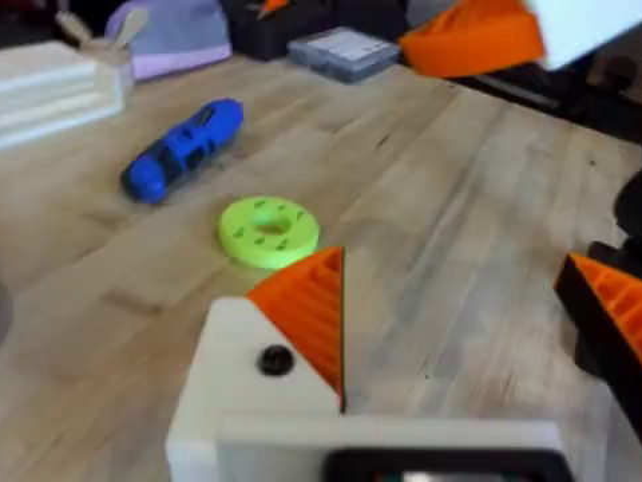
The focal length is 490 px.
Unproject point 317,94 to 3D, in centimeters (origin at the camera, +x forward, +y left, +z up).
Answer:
(75.2, 0.5, 22.5)

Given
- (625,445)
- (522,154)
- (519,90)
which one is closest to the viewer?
(625,445)

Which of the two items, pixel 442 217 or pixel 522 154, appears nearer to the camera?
pixel 442 217

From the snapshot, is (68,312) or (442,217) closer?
(68,312)

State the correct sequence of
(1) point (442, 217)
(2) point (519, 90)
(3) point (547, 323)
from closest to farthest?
(3) point (547, 323) < (1) point (442, 217) < (2) point (519, 90)

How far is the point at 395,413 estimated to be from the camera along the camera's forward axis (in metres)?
0.330

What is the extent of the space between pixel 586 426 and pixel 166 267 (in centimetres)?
34.4

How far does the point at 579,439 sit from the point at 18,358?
383 mm

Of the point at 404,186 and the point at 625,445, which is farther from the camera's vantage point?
the point at 404,186

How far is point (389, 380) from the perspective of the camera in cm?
35.0

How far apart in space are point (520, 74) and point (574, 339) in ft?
4.922

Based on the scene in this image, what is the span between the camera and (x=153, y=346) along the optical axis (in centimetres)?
33.9

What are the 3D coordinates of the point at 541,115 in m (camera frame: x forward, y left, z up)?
(0.847, -0.387, 0.220)

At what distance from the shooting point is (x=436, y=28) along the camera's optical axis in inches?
8.40

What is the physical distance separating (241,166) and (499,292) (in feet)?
0.993

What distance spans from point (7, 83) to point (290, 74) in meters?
0.412

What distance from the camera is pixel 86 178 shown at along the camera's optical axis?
481mm

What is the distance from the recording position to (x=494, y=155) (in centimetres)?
68.3

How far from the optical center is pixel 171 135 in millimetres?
500

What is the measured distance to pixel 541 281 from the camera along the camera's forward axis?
0.472m

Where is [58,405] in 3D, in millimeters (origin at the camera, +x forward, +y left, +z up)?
(294, 156, -98)

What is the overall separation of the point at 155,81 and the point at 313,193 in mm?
322

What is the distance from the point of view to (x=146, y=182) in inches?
17.53
